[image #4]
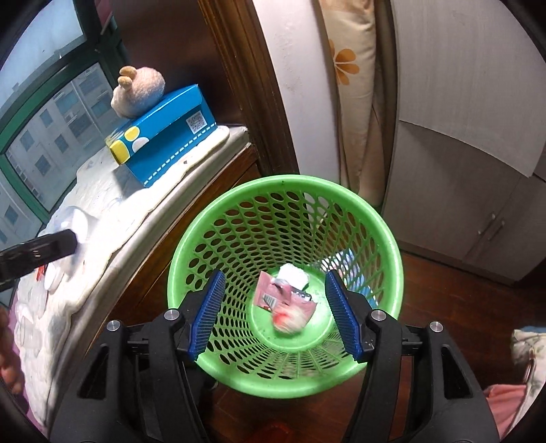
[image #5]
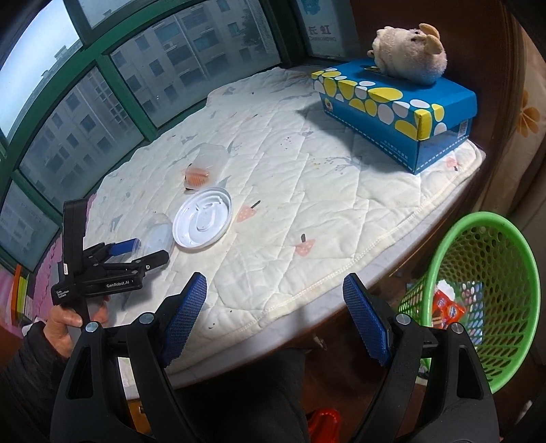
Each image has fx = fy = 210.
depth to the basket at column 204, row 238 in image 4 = 278 mm.
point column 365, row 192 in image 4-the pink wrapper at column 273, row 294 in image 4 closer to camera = The pink wrapper at column 273, row 294 in image 4.
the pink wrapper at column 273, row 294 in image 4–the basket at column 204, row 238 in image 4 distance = 200 mm.
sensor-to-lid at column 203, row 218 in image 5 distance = 287 mm.
